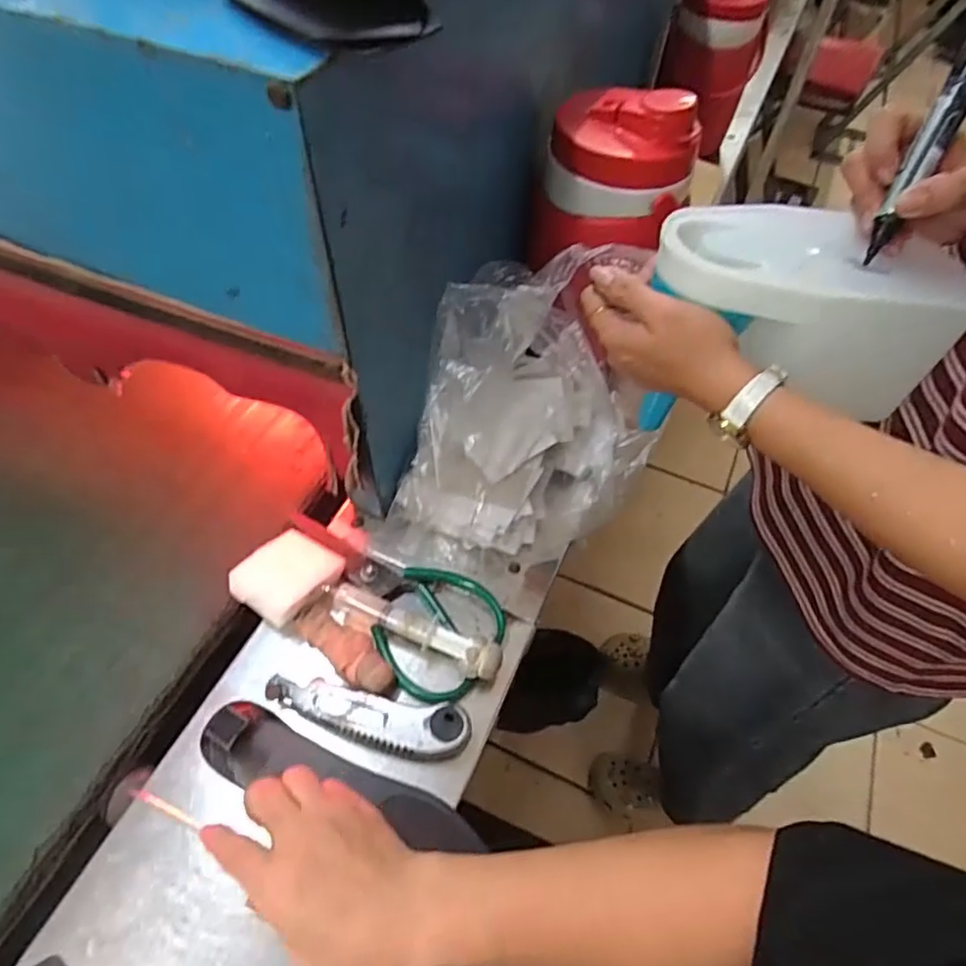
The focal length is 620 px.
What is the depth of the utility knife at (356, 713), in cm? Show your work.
Opposite edges: (265, 696), (471, 735)
Actual size parallel to the image plane ≈ 14.7 cm
Size in pixels = √((471 - 265)² + (735 - 696)²) = 210 px
Depth = focal length · actual size / size in pixels = 620 · 14.7 / 210 = 43.4 cm
